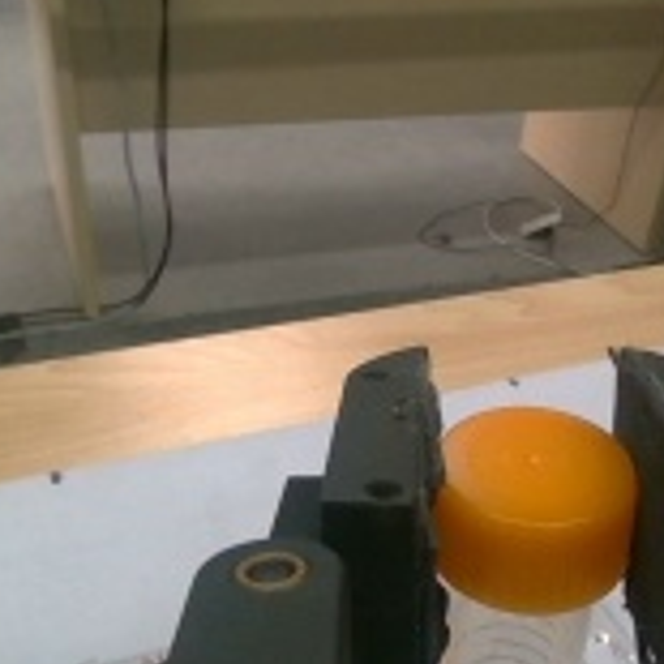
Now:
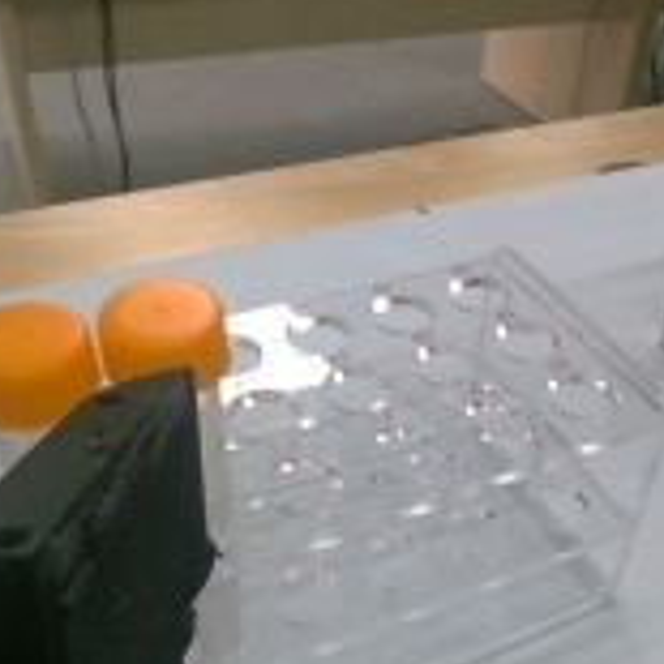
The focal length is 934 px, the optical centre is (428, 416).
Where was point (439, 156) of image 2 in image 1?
[520, 305]
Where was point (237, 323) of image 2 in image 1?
hidden
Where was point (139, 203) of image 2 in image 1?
[223, 347]
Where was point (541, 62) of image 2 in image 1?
[583, 139]
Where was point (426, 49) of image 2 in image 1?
[466, 116]
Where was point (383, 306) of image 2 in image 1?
hidden
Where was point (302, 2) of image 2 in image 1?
[354, 77]
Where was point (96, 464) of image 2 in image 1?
on the gripper
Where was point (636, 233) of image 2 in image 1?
out of view
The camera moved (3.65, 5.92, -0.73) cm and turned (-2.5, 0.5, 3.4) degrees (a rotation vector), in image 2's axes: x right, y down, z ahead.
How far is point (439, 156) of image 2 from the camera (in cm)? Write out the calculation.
Match in image 1: (520, 305)
Lens distortion: small
Corrected for the turn = (520, 305) rotated by (2.5, -0.5, -3.4) degrees = (504, 258)
Disparity in y = 258 - 156 = 102 px
Pixels from centre = 258 - 416 = -158 px
Depth = (focal length · move down - pixels from centre · move ahead) / disparity = (934 · 5.92 - (-158) · (-0.73)) / 102 = (5529.28 - 115.34) / 102 = 5413.94 / 102 = 53.1 cm
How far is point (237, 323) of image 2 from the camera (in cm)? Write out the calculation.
Match in image 1: hidden, so can't triangulate
Depth ≈ 23.8 cm
